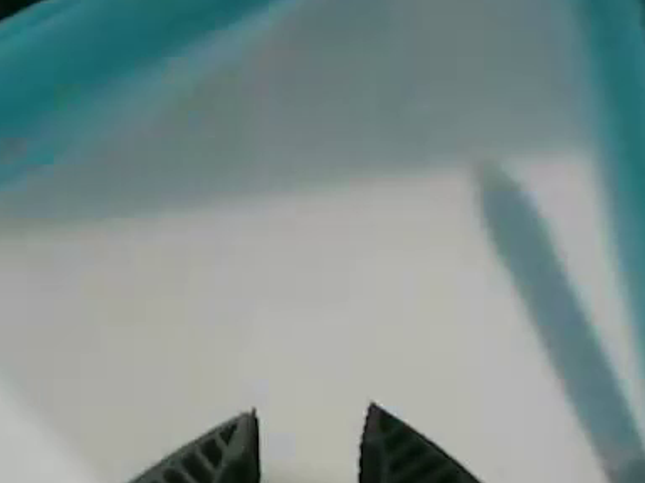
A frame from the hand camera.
**What's the 3D distance point (420, 463) to point (12, 386)?**
The distance is about 321 millimetres.

**Of the two, point (37, 326) and point (420, 463), which is closest to the camera?**
Point (420, 463) is closer.

**Work out how far point (195, 418) is from the camera's viewpoint.**
Roughly 364 millimetres.

**So how far away from us is point (12, 386) in this picture?**
Close to 381 millimetres.

**Determine the distance from point (51, 388) to point (37, 326).**
About 48 millimetres, straight-line.

**Is point (0, 369) less than 200 millimetres out from the lens? True or false?**
false

**I'd like to know the distance between point (0, 369) and point (237, 396).**
Approximately 128 millimetres.

